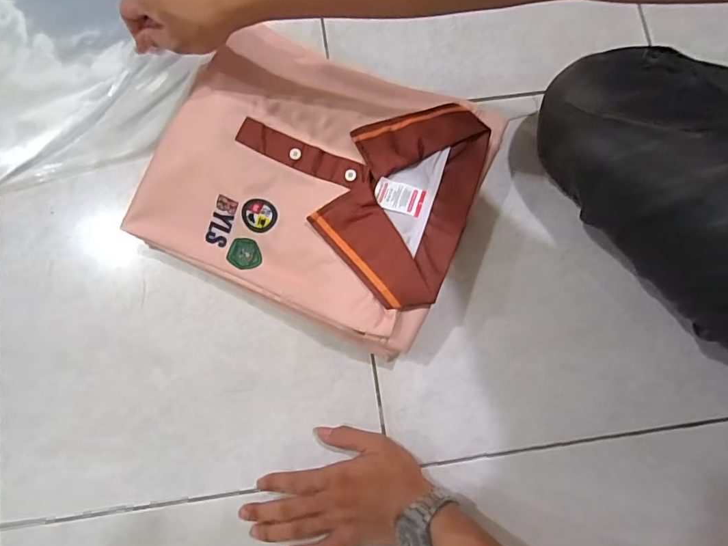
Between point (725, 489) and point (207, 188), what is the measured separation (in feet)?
2.050

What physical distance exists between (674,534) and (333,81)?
598mm

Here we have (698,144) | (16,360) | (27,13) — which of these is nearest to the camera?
(698,144)

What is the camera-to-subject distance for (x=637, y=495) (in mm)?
500

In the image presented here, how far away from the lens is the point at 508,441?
1.646 feet

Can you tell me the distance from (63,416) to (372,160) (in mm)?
412

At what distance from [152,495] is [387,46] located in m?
0.560

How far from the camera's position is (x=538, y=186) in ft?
1.839

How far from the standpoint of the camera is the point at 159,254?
0.523 metres

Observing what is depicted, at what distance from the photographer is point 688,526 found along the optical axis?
19.73 inches

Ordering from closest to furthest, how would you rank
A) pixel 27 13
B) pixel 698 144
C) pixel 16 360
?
pixel 698 144 < pixel 16 360 < pixel 27 13

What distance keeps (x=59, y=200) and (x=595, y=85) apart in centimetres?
57.5

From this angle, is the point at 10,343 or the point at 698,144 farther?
the point at 10,343

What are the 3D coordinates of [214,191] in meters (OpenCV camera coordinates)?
(-0.157, -0.085, 0.493)

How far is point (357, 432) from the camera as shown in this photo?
48.3 centimetres

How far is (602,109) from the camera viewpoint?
17.83 inches

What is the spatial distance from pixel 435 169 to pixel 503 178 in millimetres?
111

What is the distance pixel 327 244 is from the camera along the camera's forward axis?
47.7 centimetres

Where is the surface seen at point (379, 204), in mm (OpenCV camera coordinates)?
(15, -69, 481)

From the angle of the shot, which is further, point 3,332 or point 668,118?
point 3,332

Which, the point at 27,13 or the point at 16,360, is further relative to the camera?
the point at 27,13

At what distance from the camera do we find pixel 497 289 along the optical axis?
0.531 m

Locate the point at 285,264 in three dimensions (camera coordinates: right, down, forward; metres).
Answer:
(-0.082, -0.009, 0.489)
